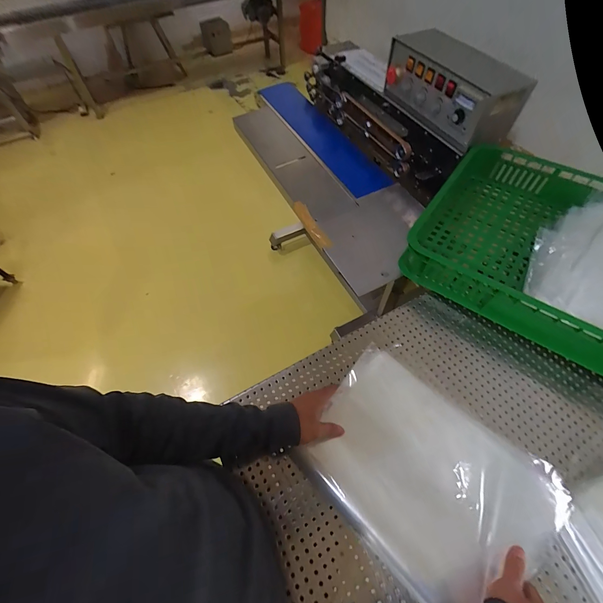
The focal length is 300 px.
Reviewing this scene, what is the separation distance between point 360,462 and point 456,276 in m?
0.371

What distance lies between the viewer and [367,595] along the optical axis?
1.308 ft

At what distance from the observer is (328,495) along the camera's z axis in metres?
0.455

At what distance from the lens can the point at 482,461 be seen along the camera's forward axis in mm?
447

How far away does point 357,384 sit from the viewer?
0.525 meters

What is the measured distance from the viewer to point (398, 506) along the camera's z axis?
0.462m

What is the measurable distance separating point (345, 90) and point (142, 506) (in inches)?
46.34

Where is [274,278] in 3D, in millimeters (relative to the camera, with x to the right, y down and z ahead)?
(-184, -152, 2046)

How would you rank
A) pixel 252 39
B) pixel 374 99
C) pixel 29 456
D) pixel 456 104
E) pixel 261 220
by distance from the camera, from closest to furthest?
1. pixel 29 456
2. pixel 456 104
3. pixel 374 99
4. pixel 261 220
5. pixel 252 39

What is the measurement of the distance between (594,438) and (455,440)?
224 millimetres

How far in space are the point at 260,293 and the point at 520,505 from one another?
1.990m

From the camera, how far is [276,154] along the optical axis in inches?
43.11

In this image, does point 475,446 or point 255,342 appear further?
point 255,342

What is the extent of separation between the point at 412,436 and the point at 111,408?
1.416ft

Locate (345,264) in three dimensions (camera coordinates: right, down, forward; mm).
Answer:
(131, -110, 897)

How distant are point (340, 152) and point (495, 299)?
865mm

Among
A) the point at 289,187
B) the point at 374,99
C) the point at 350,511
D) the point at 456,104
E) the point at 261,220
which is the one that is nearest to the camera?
the point at 350,511

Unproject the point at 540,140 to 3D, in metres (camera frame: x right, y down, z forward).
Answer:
(0.724, -0.489, 0.921)

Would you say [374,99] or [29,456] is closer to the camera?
[29,456]

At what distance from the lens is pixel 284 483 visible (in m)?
0.469

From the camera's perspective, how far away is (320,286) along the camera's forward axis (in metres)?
1.962

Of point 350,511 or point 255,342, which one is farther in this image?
point 255,342

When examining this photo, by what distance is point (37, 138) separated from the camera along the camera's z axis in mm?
1854
